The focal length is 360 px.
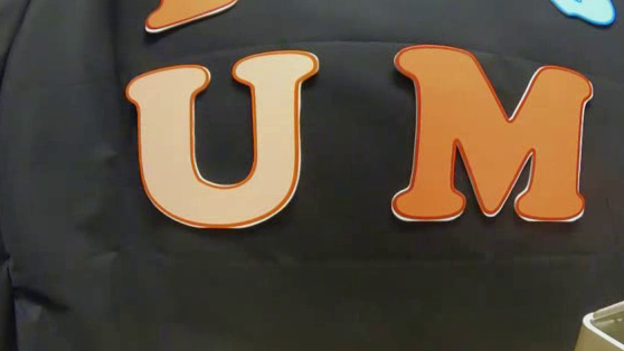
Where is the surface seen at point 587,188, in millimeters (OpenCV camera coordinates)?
(483, -4, 500)

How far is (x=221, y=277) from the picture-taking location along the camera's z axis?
1.728 feet

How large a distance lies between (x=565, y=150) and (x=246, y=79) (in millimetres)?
532

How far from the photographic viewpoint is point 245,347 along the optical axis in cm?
53.0

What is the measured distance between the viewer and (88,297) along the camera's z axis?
1.591 ft

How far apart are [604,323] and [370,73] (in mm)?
492

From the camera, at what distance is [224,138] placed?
1.712ft

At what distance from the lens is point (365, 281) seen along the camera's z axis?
51.8cm

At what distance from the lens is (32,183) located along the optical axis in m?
0.437

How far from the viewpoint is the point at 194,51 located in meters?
0.524

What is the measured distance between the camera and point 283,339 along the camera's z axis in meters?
0.527

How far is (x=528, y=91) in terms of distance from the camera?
50.8 cm

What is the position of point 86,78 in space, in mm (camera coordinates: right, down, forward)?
(-378, -210, 506)

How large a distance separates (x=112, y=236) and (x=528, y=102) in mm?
730

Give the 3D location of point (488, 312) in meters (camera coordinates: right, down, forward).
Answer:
(0.302, 0.253, 0.513)

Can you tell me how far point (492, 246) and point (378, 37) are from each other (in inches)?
16.35

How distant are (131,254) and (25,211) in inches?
8.03

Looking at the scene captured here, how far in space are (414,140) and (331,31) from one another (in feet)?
0.753
